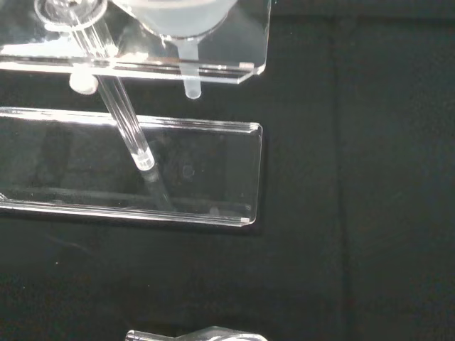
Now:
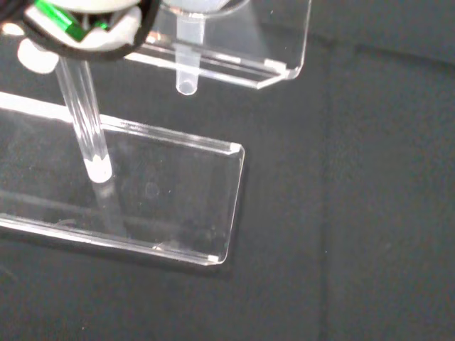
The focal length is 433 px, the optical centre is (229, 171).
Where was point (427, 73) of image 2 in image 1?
[427, 31]
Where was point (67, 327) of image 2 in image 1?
[137, 285]
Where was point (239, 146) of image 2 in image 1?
[257, 124]
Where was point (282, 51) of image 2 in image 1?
[252, 54]
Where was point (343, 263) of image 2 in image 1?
[358, 212]
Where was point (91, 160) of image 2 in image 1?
[136, 153]
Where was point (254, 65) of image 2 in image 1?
[233, 68]
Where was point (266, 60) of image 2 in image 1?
[240, 63]
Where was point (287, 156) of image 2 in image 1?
[301, 127]
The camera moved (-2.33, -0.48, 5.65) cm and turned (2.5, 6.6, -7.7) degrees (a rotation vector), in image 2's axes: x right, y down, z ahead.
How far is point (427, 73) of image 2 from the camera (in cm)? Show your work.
Same point in image 1: (427, 31)
Lens distortion: small
Corrected for the turn = (427, 31) rotated by (-2.5, -6.6, 7.7) degrees = (382, 80)
Parallax in x = 382 - 427 = -45 px
Pixels from centre = 382 - 229 = 153 px
Depth = (focal length * move right - pixels from centre * move ahead) / parallax = (433 * (-2.33) - 153 * 5.65) / (-45) = (-1008.89 - 864.45) / (-45) = -1873.34 / (-45) = 41.6 cm
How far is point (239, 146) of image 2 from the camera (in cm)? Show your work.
Same point in image 1: (257, 124)
Lens distortion: small
Corrected for the turn = (257, 124) rotated by (-2.5, -6.6, 7.7) degrees = (212, 144)
Parallax in x = 212 - 239 = -27 px
Pixels from centre = 212 - 229 = -17 px
Depth = (focal length * move right - pixels from centre * move ahead) / parallax = (433 * (-2.33) - (-17) * 5.65) / (-27) = (-1008.89 - (-96.05)) / (-27) = -912.84 / (-27) = 33.8 cm
